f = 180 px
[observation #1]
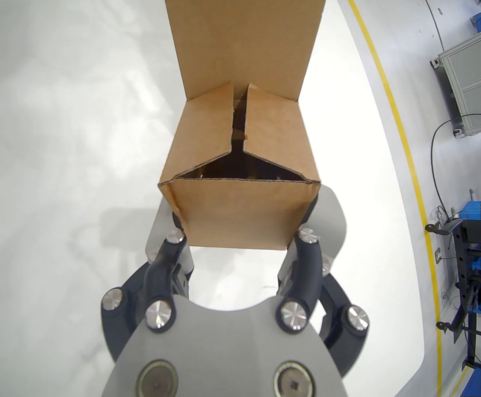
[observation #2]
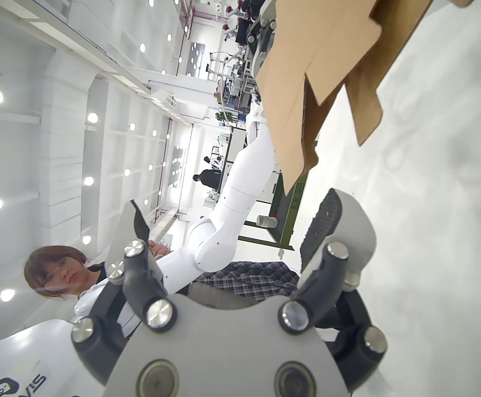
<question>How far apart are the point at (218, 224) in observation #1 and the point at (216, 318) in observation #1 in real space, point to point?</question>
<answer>Best guess: 5.0 cm.</answer>
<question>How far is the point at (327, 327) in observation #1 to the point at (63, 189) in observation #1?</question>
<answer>I'd say 22.6 cm.</answer>
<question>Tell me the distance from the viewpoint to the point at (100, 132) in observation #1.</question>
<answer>Its depth is about 17.6 cm.</answer>
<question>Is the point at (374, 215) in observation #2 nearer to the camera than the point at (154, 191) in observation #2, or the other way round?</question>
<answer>The point at (374, 215) in observation #2 is closer to the camera.</answer>
